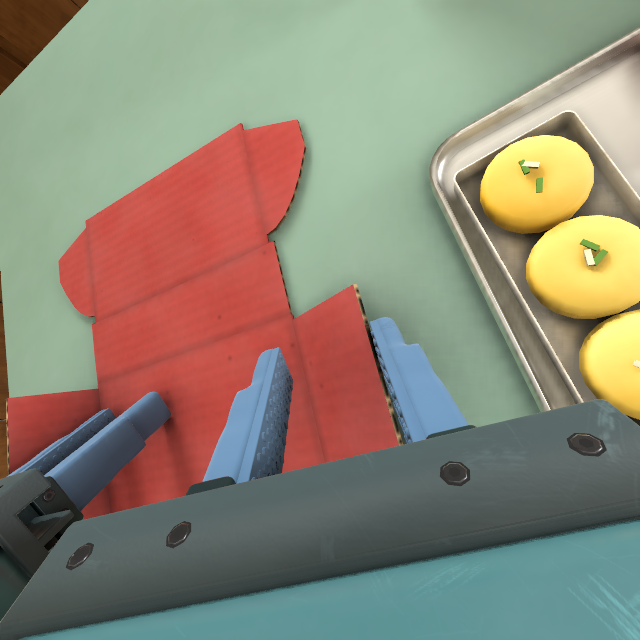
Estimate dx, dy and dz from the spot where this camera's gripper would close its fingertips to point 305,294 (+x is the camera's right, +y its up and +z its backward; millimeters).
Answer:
(-13, 30, -39)

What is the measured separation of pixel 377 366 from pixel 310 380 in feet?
0.159

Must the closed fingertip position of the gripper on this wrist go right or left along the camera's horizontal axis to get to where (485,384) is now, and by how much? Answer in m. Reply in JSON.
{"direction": "right", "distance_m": 0.072}

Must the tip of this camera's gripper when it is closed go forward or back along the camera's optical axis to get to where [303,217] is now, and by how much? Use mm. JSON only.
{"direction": "forward", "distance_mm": 46}

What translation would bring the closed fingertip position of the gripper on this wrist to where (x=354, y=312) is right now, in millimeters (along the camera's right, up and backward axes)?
(12, 19, 0)

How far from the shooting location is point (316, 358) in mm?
174

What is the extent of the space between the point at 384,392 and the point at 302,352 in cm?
5.8

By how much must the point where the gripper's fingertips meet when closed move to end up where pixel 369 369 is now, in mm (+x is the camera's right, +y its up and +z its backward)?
(18, -7, 6)

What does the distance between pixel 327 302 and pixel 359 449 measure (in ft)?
0.239

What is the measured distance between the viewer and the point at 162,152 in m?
0.254

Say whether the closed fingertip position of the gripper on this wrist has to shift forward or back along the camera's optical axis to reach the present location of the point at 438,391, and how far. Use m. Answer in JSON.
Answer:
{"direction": "back", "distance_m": 0.062}

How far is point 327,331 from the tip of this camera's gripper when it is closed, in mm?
17

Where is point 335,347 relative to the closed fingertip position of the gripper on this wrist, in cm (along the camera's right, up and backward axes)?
(0.3, 0.1, -1.0)

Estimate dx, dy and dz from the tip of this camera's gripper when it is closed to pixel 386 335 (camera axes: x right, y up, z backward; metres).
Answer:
(0.022, 0.009, 0.024)

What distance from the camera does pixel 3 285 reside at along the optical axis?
0.323 m

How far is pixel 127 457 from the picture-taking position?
17.5 cm

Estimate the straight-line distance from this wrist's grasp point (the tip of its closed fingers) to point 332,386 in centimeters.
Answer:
2.3

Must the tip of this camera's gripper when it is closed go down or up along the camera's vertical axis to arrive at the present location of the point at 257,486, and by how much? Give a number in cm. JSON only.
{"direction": "down", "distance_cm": 1.8}

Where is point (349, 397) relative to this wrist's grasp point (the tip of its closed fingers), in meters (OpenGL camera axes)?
(0.010, -0.022, -0.004)

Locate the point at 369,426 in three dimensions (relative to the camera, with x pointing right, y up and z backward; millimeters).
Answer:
(23, -49, -147)
